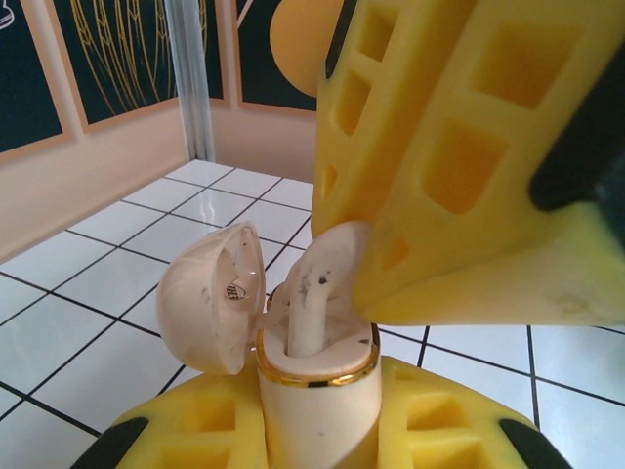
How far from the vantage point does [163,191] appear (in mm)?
651

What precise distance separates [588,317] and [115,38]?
71.6 cm

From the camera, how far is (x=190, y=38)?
0.70 m

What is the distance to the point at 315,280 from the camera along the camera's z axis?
0.07m

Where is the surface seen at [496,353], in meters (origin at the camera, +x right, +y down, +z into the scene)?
(0.183, 0.115, 0.378)

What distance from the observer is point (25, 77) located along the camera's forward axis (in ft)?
1.61

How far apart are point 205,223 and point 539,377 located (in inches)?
17.69

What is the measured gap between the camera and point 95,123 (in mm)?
595

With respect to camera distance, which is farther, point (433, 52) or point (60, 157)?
point (60, 157)

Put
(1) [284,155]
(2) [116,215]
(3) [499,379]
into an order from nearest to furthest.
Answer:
(3) [499,379] → (2) [116,215] → (1) [284,155]

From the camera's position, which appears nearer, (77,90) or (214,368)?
(214,368)

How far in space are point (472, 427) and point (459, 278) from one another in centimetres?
3.0

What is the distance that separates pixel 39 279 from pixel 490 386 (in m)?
0.50

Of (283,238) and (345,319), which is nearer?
(345,319)

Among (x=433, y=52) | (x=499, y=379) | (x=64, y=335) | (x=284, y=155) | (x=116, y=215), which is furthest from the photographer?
(x=284, y=155)

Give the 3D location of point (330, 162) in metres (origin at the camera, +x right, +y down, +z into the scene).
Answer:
(0.004, -0.014, 0.074)

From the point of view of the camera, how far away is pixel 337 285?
0.07 meters

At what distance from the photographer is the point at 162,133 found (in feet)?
2.40

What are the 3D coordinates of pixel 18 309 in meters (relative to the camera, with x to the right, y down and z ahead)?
(-0.313, 0.077, 0.408)

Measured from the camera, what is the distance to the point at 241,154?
31.52 inches

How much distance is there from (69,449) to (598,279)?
36.0 centimetres

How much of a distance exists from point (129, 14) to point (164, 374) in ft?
1.85

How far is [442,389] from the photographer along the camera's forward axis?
0.234ft
